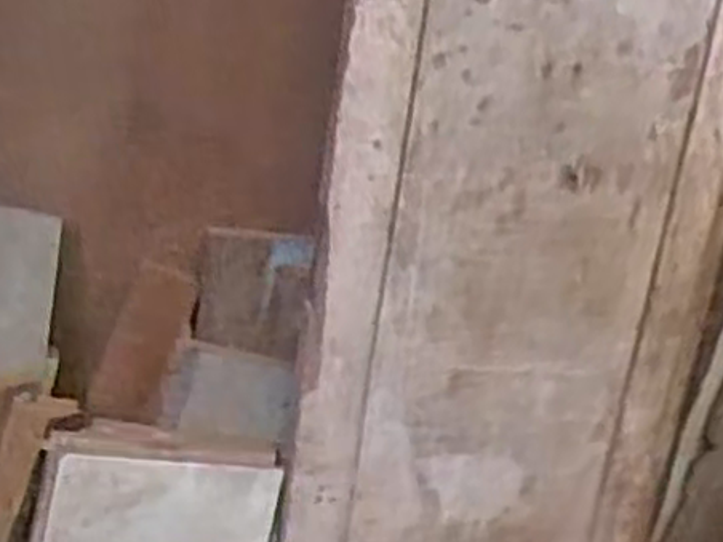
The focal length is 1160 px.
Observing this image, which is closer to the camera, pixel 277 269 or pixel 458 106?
pixel 458 106

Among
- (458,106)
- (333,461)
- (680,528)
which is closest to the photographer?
(458,106)

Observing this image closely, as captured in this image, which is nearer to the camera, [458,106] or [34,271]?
[458,106]

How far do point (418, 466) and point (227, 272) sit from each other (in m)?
0.291

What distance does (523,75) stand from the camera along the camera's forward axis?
1055mm

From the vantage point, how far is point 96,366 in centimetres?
127.7

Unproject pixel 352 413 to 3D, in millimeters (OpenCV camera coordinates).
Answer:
(-9, 141, 1157)

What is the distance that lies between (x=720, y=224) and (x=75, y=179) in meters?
0.674

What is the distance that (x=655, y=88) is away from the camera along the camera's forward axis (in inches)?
42.22

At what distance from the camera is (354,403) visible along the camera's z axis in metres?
1.153

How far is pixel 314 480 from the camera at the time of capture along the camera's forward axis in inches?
46.35

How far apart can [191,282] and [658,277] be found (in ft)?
1.595

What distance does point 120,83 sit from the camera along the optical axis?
120.3 cm

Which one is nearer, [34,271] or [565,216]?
[565,216]

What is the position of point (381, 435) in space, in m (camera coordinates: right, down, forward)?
(0.019, 0.165, 1.171)

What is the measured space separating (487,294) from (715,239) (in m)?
0.215

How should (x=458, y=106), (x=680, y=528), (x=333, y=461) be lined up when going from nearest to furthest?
1. (x=458, y=106)
2. (x=333, y=461)
3. (x=680, y=528)

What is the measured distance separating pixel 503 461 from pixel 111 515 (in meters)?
0.399

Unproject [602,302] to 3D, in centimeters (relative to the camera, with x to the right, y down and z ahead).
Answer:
(22.8, 3.1, 114.4)

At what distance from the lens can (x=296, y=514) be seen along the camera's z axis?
1186 mm

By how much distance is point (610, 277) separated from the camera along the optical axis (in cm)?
113.6

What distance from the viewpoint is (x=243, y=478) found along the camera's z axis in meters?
1.160

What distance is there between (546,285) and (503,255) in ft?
0.177
